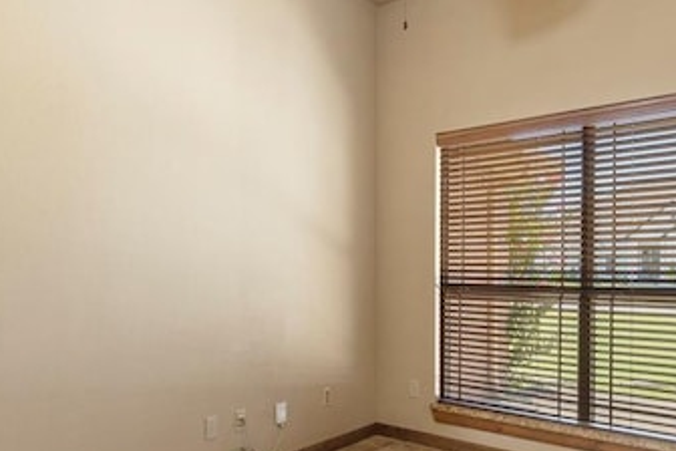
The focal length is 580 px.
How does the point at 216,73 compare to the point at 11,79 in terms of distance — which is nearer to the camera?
the point at 11,79

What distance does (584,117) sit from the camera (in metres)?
3.32

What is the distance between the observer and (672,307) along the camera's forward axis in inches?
119

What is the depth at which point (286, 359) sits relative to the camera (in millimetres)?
3371

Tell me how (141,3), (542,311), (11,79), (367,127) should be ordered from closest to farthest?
(11,79) → (141,3) → (542,311) → (367,127)

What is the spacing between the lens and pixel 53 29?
2394 millimetres

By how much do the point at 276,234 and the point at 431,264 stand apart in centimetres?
112

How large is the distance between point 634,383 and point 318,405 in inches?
69.6

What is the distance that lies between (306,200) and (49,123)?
1594mm

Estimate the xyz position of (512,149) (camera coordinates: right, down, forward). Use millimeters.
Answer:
(1036, -441, 3610)

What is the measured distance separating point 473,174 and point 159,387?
2282 mm

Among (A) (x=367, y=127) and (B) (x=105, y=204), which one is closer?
(B) (x=105, y=204)

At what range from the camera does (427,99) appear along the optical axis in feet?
13.0

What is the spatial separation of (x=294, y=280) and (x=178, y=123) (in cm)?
115

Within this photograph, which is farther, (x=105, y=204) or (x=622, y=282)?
(x=622, y=282)

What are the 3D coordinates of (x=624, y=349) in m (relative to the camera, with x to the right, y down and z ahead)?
(1.52, 0.67, 3.17)

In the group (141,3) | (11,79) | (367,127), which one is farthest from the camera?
(367,127)

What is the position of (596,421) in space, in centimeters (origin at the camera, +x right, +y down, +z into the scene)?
(143, 110, 325)

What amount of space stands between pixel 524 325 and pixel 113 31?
2727mm

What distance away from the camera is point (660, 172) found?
3099 millimetres

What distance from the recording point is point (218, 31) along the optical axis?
3.10 metres

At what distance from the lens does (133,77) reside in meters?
2.68

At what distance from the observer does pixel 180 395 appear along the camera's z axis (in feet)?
9.13
